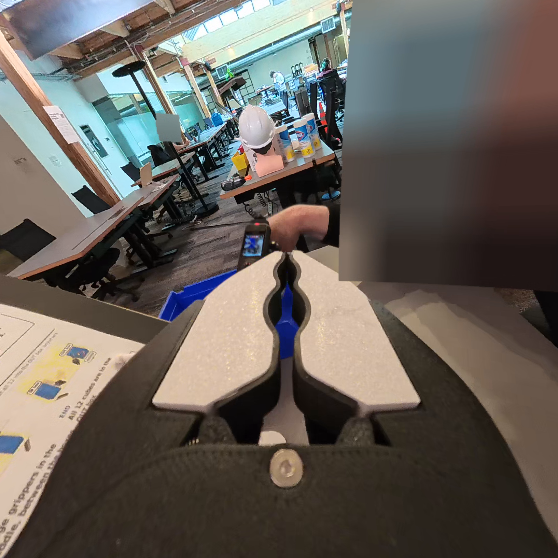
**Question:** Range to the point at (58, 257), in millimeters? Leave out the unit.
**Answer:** 2053

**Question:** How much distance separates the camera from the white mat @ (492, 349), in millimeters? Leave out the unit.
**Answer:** 389

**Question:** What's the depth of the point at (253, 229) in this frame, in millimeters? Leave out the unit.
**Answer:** 469

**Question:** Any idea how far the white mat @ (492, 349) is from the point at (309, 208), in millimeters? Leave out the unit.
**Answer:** 363

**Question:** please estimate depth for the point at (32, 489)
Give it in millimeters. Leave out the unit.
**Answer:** 207

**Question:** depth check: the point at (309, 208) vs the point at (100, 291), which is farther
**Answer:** point at (100, 291)

